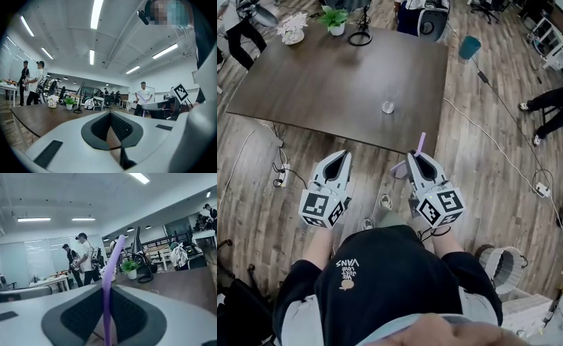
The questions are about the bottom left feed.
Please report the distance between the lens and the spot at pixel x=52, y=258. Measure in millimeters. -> ~4190 mm
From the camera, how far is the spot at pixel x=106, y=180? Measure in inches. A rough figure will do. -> ~113 in
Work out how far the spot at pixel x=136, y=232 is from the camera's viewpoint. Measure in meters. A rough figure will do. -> ~0.93 m
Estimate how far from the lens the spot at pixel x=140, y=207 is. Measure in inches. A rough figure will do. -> ~148 in
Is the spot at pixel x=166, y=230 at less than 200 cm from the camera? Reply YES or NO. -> NO
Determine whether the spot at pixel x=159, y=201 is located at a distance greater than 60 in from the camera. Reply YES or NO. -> YES
